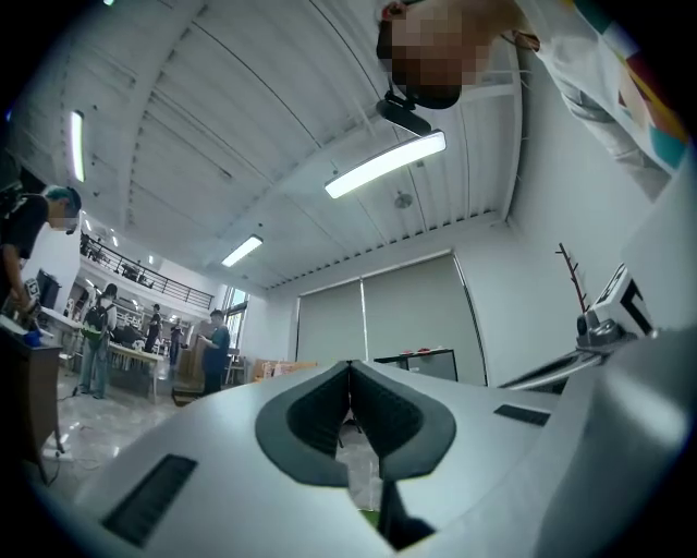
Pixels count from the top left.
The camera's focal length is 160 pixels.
* **depth to point (290, 355):** 3.37 m.
* **point (198, 326) depth (from camera):** 3.48 m.
* **straight-line distance point (290, 330) to point (221, 278):** 2.05 m.
* **depth to point (288, 329):** 3.59 m.
* **point (291, 184) depth estimate:** 1.63 m.
* **Euclidean point (291, 184)–point (198, 326):** 4.49 m.
* **direct distance point (288, 329)–point (282, 316):** 0.40 m.
